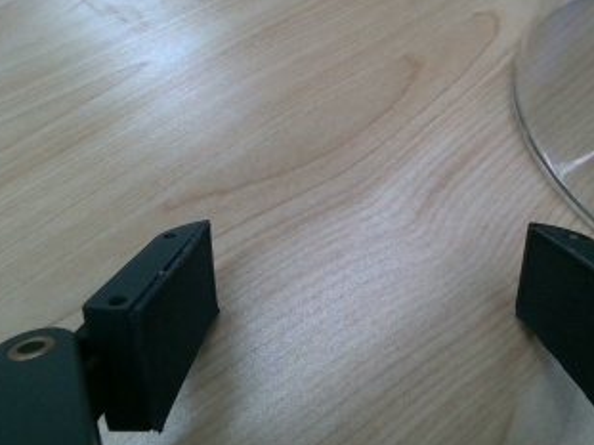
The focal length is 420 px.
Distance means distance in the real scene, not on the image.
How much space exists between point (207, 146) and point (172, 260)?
0.063m

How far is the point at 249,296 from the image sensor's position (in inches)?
4.14

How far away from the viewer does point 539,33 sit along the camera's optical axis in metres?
0.146

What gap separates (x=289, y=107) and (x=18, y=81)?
95 mm

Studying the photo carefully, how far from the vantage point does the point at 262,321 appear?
4.01 inches

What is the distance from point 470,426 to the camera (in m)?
0.087

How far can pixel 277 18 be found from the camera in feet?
0.521

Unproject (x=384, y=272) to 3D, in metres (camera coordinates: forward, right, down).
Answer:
(0.105, 0.023, 0.013)

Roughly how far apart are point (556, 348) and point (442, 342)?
26 mm

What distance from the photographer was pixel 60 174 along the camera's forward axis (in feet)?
0.421

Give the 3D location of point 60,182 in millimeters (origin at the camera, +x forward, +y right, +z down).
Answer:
(127, -69, -12)

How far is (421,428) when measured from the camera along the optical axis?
3.44 inches

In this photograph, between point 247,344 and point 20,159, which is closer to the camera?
point 247,344

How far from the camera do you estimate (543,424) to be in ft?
0.280

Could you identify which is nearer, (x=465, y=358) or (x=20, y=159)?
(x=465, y=358)

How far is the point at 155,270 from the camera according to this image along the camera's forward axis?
7.1cm

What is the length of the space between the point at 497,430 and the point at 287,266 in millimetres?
61

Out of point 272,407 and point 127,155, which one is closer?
point 272,407

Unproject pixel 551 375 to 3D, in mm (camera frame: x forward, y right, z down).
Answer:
(90, 58, 35)

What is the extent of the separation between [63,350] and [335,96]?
4.20 inches

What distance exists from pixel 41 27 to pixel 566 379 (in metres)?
0.206
